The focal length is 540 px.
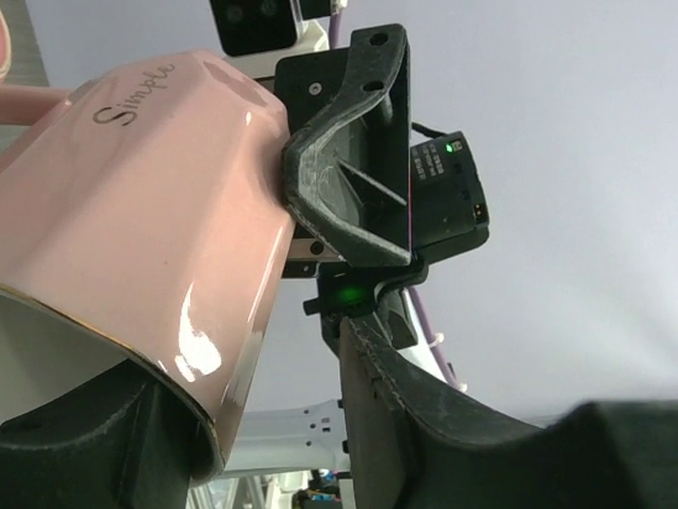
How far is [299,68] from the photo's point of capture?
0.780ft

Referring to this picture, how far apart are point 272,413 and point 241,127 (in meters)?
0.472

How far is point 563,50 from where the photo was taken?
2.484 ft

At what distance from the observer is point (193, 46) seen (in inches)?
28.51

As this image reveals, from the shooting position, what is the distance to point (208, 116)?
131 millimetres

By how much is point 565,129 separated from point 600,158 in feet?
0.228

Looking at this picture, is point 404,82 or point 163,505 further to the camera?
point 404,82

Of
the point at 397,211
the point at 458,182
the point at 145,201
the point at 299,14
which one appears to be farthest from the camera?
the point at 458,182

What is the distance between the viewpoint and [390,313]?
0.351 meters

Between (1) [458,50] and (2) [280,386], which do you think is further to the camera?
(2) [280,386]

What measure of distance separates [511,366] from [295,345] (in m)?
0.351

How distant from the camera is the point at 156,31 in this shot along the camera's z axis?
714 mm

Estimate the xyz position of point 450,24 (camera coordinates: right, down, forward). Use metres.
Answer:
(0.147, -0.310, 0.738)

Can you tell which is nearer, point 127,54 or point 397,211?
point 397,211

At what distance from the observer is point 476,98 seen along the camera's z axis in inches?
30.24

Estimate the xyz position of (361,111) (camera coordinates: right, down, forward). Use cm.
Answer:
(0.7, -4.8, 18.3)

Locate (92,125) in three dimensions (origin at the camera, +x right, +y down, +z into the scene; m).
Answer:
(-0.059, -0.031, 0.121)

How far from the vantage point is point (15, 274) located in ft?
0.293

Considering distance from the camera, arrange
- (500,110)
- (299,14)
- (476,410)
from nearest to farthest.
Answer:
(476,410) → (299,14) → (500,110)

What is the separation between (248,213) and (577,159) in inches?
30.48

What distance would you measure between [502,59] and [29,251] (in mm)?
766

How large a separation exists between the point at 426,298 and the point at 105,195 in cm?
77.2

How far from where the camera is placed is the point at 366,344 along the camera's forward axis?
4.41 inches
